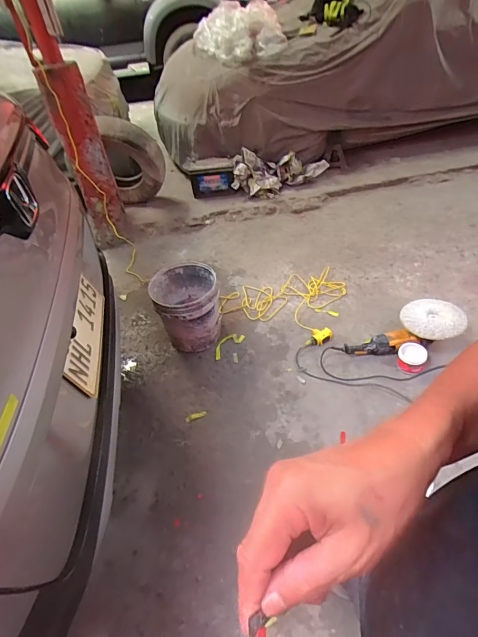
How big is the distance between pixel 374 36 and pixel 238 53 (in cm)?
74.9

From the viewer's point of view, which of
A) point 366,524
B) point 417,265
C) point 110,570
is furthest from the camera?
point 417,265

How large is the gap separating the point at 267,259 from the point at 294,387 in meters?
0.845

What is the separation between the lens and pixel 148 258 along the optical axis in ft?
7.535

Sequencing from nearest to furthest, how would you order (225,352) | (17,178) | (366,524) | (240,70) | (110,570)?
(366,524) → (17,178) → (110,570) → (225,352) → (240,70)

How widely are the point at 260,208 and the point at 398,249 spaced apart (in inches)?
33.80

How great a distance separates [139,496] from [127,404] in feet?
1.266

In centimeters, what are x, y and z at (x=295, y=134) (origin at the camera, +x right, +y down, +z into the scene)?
(35.9, -117.9, 249.3)

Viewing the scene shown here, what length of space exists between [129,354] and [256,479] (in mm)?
802

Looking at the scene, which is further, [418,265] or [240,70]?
[240,70]

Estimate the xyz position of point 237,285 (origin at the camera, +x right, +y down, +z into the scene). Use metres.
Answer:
(-0.010, -0.172, 2.034)

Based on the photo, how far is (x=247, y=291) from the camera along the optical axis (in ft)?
6.469

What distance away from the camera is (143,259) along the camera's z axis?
2.302 metres

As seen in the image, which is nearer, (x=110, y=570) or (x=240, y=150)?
(x=110, y=570)

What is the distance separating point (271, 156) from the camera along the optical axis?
2633 millimetres

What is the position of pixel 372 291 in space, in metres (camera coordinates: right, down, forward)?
(0.667, -0.132, 1.937)

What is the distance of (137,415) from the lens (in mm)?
1566

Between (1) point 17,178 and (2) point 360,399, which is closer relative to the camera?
(1) point 17,178

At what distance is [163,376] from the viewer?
66.34 inches

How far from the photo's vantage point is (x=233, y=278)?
6.828 feet

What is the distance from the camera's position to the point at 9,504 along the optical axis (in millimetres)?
743

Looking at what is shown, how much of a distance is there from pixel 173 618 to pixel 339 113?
2.795m

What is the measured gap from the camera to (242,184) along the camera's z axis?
8.102 feet
